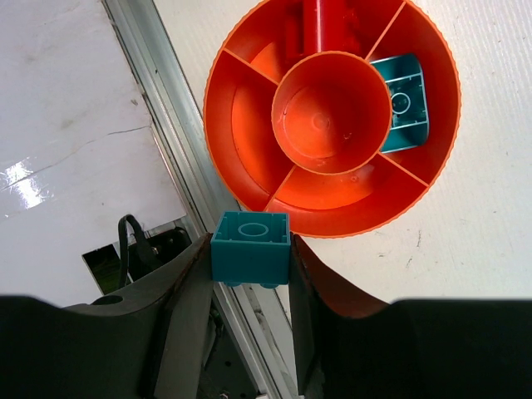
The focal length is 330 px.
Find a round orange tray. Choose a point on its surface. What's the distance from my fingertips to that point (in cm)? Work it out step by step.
Where the fingertips would meet: at (252, 240), depth ≈ 14.9 cm
Round orange tray: at (298, 107), depth ≈ 25.3 cm
Forward = object depth - fingertip depth = 25.3 - 14.9 = 10.4 cm
Right of the fingertips ≈ 3.1 cm
Down from the fingertips ≈ -9.2 cm
Total distance = √(forward² + right² + down²) = √(10.4² + 3.1² + (-9.2)²) = 14.2 cm
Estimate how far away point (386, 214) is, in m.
0.20
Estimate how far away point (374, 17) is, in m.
0.19
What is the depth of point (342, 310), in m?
0.07
